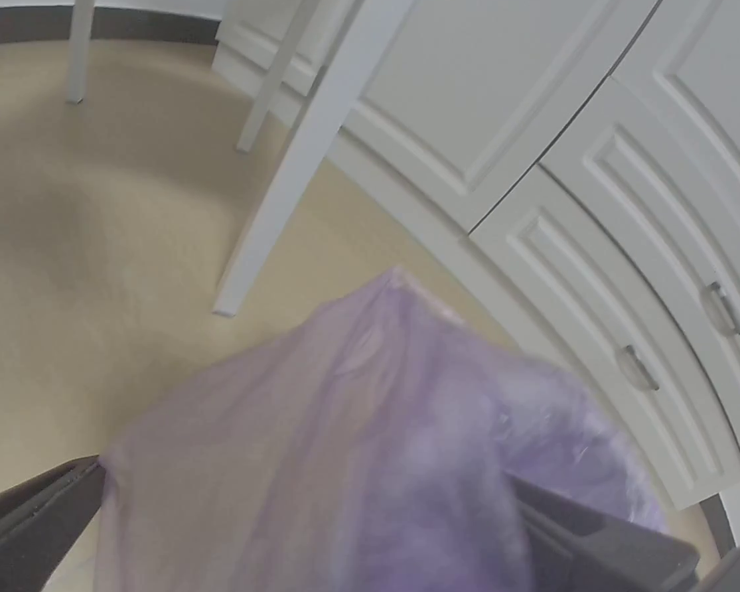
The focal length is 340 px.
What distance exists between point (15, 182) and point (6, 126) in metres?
0.16

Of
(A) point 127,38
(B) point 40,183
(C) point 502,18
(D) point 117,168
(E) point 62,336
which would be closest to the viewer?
(E) point 62,336

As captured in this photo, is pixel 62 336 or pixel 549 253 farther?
pixel 549 253

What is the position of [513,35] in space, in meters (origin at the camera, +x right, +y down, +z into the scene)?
(0.259, -0.406, 0.479)

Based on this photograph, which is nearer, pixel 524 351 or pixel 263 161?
pixel 263 161

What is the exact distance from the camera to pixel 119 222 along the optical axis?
0.33 meters

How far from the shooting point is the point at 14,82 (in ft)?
1.09

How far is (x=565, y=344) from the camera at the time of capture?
649 millimetres

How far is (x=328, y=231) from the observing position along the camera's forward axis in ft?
1.83

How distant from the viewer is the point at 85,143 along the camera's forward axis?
36.1 centimetres

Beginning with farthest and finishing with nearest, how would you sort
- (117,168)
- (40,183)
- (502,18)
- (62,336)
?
(502,18)
(117,168)
(40,183)
(62,336)

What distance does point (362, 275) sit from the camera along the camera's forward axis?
0.54 m

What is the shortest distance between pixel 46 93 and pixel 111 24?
425 mm

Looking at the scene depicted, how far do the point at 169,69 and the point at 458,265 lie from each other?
811mm

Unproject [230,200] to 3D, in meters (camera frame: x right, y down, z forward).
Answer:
(-0.200, -0.143, 0.467)

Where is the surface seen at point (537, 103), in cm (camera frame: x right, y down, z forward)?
(28.5, -29.9, 51.1)

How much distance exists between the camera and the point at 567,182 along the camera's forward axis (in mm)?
535

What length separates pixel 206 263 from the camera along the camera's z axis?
37.1 centimetres

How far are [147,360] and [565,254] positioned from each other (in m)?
0.64

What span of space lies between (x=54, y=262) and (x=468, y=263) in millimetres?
672

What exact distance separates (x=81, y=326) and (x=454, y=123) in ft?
2.09

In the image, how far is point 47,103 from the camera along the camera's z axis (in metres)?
0.36
